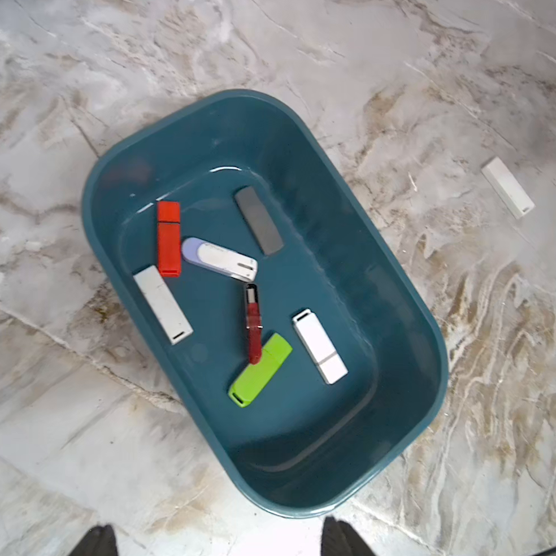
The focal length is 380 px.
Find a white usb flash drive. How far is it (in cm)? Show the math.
Location: (304, 321)
Edge pixels: (300, 312), (338, 379)
Apparent size = sqrt((338 - 300)^2 + (379 - 312)^2) = 77 px
Real size ≈ 5.6 cm
Distance from the camera = focal length * real size / apparent size = 380 * 5.6 / 77 = 27.6 cm
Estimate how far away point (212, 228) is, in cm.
29.6
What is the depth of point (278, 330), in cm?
29.2
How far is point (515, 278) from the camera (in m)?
0.341
